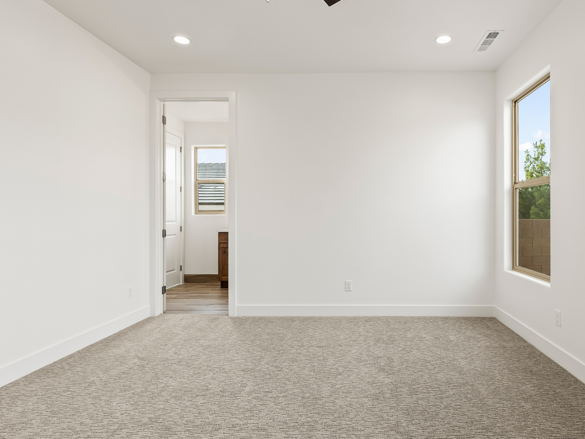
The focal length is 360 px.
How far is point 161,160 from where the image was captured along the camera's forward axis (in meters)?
4.00

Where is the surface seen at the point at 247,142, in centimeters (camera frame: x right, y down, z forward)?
(-50, -86, 396)

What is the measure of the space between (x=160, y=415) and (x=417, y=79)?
388cm

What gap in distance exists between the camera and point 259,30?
118 inches

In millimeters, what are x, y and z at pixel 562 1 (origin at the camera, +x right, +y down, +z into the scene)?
(1949, -1572, 2614)

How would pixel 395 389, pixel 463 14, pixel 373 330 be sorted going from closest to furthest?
pixel 395 389 < pixel 463 14 < pixel 373 330

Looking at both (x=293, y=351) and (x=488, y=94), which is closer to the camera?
(x=293, y=351)

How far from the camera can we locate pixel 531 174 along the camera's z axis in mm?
3253

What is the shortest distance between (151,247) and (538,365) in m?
3.66

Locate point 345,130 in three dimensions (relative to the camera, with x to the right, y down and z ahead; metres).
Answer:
(0.58, -0.98, 3.96)

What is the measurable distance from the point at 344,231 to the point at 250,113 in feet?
5.48

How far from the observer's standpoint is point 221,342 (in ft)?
10.2

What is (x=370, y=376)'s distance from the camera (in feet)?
8.01

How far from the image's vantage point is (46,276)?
2.63 meters

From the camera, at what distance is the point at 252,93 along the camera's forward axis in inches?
156

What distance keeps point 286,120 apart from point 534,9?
231 cm

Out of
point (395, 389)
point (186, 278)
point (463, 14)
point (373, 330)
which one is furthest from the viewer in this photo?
point (186, 278)

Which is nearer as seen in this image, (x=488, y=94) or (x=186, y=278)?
(x=488, y=94)

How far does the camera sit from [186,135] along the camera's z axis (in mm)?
6256

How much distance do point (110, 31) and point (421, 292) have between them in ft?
12.9

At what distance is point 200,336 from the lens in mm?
3289

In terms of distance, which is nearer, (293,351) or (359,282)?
(293,351)

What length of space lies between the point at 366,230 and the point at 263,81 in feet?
6.56
